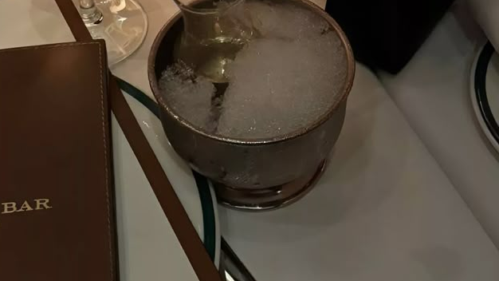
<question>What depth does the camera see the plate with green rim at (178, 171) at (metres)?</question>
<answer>about 0.662m</answer>
